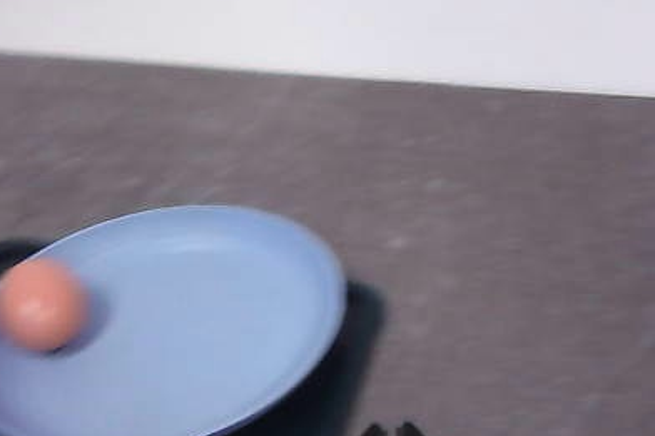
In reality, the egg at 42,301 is 5.1 cm wide.
